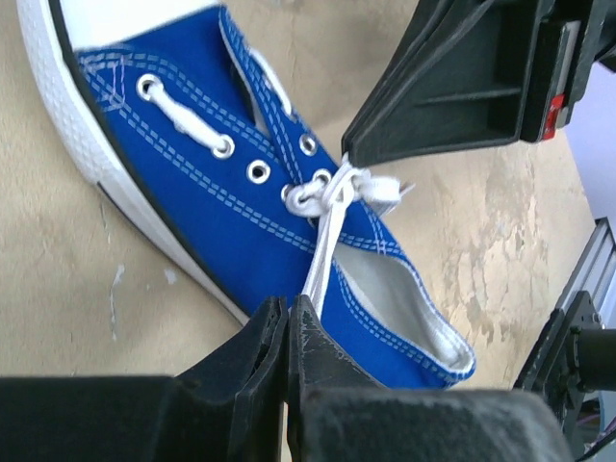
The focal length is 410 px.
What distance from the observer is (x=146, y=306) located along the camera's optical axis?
0.174 metres

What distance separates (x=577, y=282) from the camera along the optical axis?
51.4 centimetres

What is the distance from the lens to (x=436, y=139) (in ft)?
0.623

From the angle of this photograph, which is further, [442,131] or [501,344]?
[501,344]

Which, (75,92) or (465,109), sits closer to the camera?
(75,92)

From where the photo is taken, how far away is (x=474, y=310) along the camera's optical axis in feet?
1.137

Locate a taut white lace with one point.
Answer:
(325, 237)

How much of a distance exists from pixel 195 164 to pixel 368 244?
0.080m

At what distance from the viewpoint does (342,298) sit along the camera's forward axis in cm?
19.1

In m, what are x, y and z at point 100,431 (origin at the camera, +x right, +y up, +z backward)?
(-0.015, -0.015, -0.030)

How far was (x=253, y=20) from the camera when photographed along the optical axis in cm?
24.3

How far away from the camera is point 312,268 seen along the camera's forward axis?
168 mm

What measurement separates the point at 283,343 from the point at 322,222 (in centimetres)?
8.0

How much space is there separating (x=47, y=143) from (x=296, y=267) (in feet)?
0.361

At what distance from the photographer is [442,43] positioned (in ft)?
0.542

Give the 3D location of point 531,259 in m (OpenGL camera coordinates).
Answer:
(0.242, -0.031, -0.443)

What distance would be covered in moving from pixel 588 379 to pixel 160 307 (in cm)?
43.8

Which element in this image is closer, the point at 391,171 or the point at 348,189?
the point at 348,189
